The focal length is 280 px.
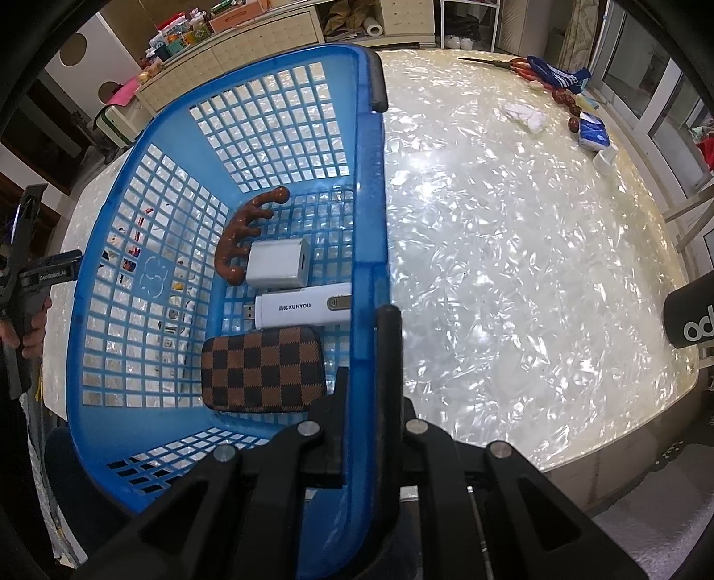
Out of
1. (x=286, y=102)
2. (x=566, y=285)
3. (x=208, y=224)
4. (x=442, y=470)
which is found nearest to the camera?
(x=442, y=470)

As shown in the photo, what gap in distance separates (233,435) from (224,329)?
0.314ft

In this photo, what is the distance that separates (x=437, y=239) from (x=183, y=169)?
238 mm

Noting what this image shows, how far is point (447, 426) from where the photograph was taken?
19.0cm

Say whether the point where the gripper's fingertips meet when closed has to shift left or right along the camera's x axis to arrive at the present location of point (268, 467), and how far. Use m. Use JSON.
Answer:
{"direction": "left", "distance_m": 0.025}

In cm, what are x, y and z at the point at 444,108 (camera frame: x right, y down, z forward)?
(10.8, -25.1, 27.0)

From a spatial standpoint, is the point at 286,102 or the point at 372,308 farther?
the point at 286,102

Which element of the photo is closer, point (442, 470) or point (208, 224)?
point (442, 470)

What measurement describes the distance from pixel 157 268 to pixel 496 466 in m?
0.233

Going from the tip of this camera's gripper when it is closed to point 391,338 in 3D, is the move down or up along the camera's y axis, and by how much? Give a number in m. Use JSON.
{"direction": "up", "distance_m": 0.028}

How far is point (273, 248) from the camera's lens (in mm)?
210

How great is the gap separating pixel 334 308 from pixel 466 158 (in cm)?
21.1

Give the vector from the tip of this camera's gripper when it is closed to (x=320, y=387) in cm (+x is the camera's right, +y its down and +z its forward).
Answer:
(-2.9, 2.2, 5.9)

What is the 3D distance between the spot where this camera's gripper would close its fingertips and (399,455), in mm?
67

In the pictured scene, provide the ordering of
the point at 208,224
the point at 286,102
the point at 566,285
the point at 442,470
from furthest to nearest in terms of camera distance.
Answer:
the point at 208,224, the point at 566,285, the point at 286,102, the point at 442,470

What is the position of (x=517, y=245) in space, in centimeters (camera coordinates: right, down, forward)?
(14.5, -5.5, 21.6)

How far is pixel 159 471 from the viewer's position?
10.9cm

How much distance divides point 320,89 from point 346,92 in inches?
1.09

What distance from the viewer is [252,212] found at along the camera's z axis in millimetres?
240

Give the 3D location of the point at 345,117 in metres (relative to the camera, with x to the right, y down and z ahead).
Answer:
(-0.011, -0.142, 0.171)

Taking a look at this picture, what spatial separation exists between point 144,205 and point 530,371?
330 mm

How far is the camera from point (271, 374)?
7.62 inches

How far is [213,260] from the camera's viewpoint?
23.6 cm

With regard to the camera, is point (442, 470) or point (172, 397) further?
point (172, 397)

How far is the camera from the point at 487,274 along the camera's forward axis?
0.702 ft

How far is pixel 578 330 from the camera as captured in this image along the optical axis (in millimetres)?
189

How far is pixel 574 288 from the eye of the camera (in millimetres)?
198
